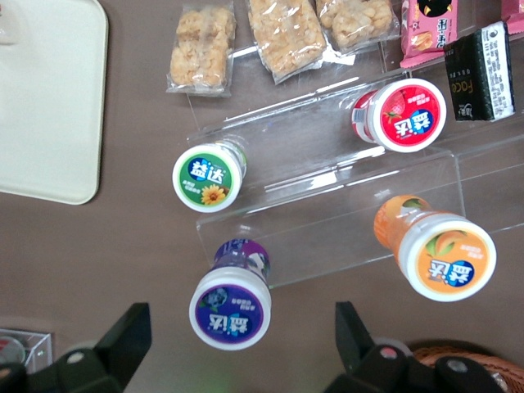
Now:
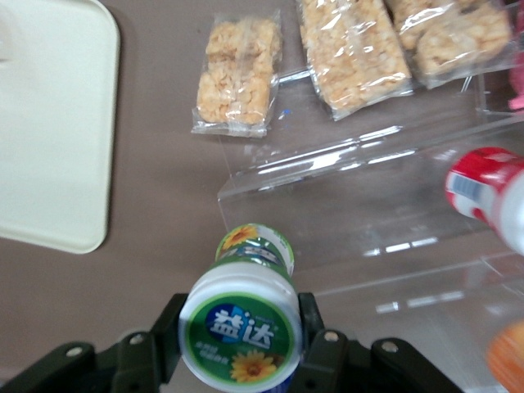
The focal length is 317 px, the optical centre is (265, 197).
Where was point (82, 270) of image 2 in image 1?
[77, 221]
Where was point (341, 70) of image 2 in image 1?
[278, 44]
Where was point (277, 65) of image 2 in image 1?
[231, 41]
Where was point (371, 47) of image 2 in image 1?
[298, 25]
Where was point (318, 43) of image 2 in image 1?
[261, 25]
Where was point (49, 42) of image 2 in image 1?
[50, 28]
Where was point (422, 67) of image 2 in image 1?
[336, 39]
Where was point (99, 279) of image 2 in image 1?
[92, 228]
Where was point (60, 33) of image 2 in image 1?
[59, 22]
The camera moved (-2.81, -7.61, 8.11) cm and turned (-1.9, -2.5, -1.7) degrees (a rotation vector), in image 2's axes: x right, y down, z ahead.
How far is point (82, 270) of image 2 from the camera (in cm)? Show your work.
Same point in image 1: (77, 221)
Lens distortion: small
Corrected for the turn = (77, 221) rotated by (1.9, 2.5, 1.7) degrees = (95, 205)
Disparity in y = 205 − 270 = -65 px
Pixels from centre = 205 − 197 = 8 px
Depth = (focal length × move down − pixels from centre × move ahead) ÷ disparity = (317 × (-7.61) − 8 × 8.11) ÷ (-65) = (-2412.37 − 64.88) ÷ (-65) = -2477.25 ÷ (-65) = 38.1 cm
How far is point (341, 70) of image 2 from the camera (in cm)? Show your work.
Same point in image 1: (278, 44)
Lens distortion: small
Corrected for the turn = (278, 44) rotated by (1.9, 2.5, 1.7) degrees = (297, 31)
Disparity in x = 297 − 341 = -44 px
Pixels from centre = 297 − 265 = 32 px
Depth = (focal length × move right − pixels from centre × move ahead) ÷ disparity = (317 × (-2.81) − 32 × 8.11) ÷ (-44) = (-890.77 − 259.52) ÷ (-44) = -1150.29 ÷ (-44) = 26.1 cm
